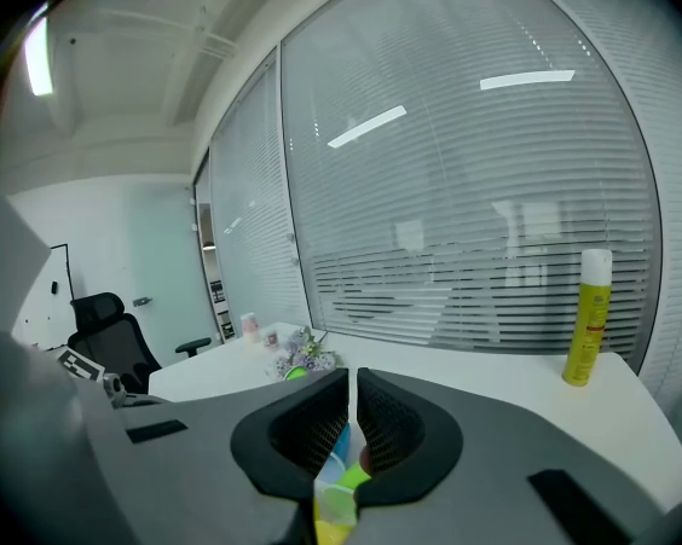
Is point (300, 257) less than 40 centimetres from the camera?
no
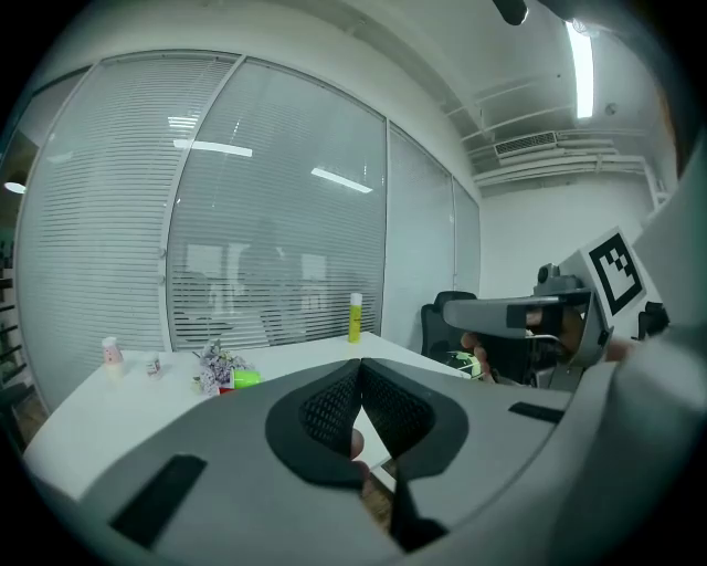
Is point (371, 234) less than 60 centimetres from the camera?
no
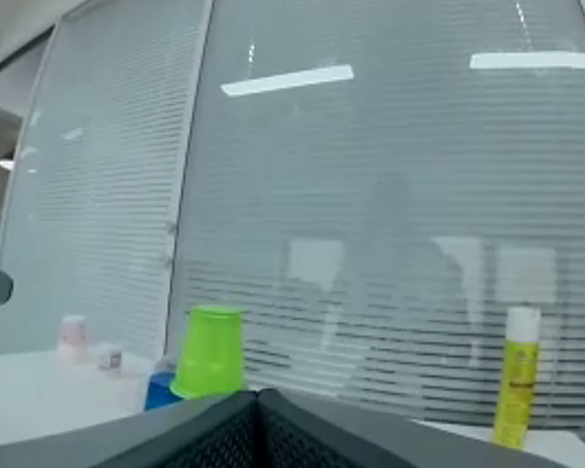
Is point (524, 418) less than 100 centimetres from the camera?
yes
